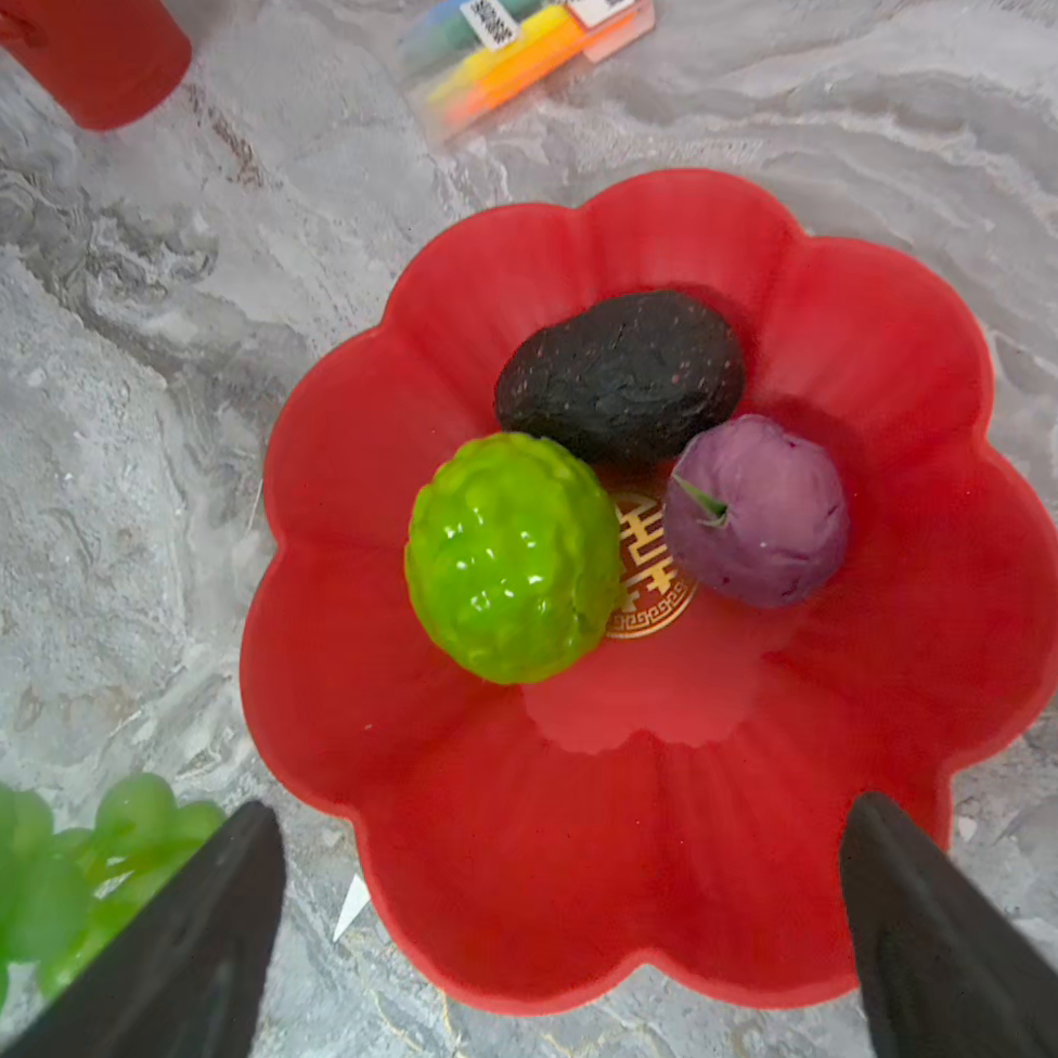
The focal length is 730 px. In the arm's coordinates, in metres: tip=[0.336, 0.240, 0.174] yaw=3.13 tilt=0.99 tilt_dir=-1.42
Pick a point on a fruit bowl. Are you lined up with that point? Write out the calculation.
Fruit bowl: pixel (577, 934)
Spot straight below the gripper: (677, 851)
Offset right in the picture ~ -0.027 m
Offset up in the picture ~ -0.018 m
Picture right, in the arm's axes = (cos(yaw), sin(yaw)) = (cos(3.13), sin(3.13)) = (-1.000, 0.012)
Picture up, in the arm's axes = (-sin(yaw), cos(yaw)) = (-0.012, -1.000)
Move = offset right * picture right + offset up * picture up = -0.027 * (-1.000, 0.012) + (-0.018) * (-0.012, -1.000) = (0.027, 0.018) m
New position = tip + move = (0.336, 0.240) + (0.027, 0.018) = (0.363, 0.258) m
Length of the move = sqrt(0.027**2 + 0.018**2) = 0.032 m
Lined up (within 0.02 m)? 0.032 >= 0.02, so no
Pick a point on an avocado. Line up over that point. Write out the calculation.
Avocado: pixel (622, 376)
Spot straight below the gripper: (677, 851)
Offset right in the picture ~ -0.008 m
Offset up in the picture ~ 0.135 m
Picture right, in the arm's axes = (cos(yaw), sin(yaw)) = (cos(3.13), sin(3.13)) = (-1.000, 0.012)
Picture up, in the arm's axes = (-sin(yaw), cos(yaw)) = (-0.012, -1.000)
Move = offset right * picture right + offset up * picture up = -0.008 * (-1.000, 0.012) + 0.135 * (-0.012, -1.000) = (0.006, -0.135) m
New position = tip + move = (0.336, 0.240) + (0.006, -0.135) = (0.342, 0.105) m
Length of the move = sqrt(0.006**2 + (-0.135)**2) = 0.135 m
Already lined up (within 0.02 m)? 0.135 >= 0.02, so no
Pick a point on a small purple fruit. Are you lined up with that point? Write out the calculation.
Small purple fruit: pixel (758, 512)
Spot straight below the gripper: (677, 851)
Offset right in the picture ~ 0.032 m
Offset up in the picture ~ 0.084 m
Picture right, in the arm's axes = (cos(yaw), sin(yaw)) = (cos(3.13), sin(3.13)) = (-1.000, 0.012)
Picture up, in the arm's axes = (-sin(yaw), cos(yaw)) = (-0.012, -1.000)
Move = offset right * picture right + offset up * picture up = 0.032 * (-1.000, 0.012) + 0.084 * (-0.012, -1.000) = (-0.033, -0.084) m
New position = tip + move = (0.336, 0.240) + (-0.033, -0.084) = (0.303, 0.156) m
Length of the move = sqrt((-0.033)**2 + (-0.084)**2) = 0.090 m
Lined up (within 0.02 m)? 0.090 >= 0.02, so no
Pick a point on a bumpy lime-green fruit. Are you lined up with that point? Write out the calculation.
Bumpy lime-green fruit: pixel (508, 557)
Spot straight below the gripper: (677, 851)
Offset right in the picture ~ -0.041 m
Offset up in the picture ~ 0.071 m
Picture right, in the arm's axes = (cos(yaw), sin(yaw)) = (cos(3.13), sin(3.13)) = (-1.000, 0.012)
Picture up, in the arm's axes = (-sin(yaw), cos(yaw)) = (-0.012, -1.000)
Move = offset right * picture right + offset up * picture up = -0.041 * (-1.000, 0.012) + 0.071 * (-0.012, -1.000) = (0.040, -0.071) m
New position = tip + move = (0.336, 0.240) + (0.040, -0.071) = (0.376, 0.169) m
Length of the move = sqrt(0.040**2 + (-0.071)**2) = 0.081 m
Lined up (within 0.02 m)? 0.081 >= 0.02, so no
